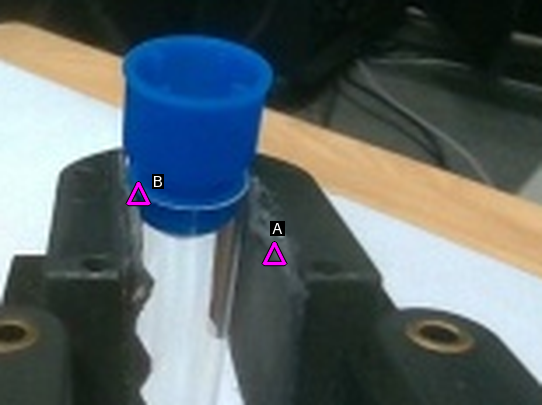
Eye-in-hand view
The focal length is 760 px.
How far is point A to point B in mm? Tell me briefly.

Estimated: 16 mm.

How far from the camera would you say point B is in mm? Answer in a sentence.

The camera is 83 mm from point B.

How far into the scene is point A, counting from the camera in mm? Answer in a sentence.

The depth is 82 mm.

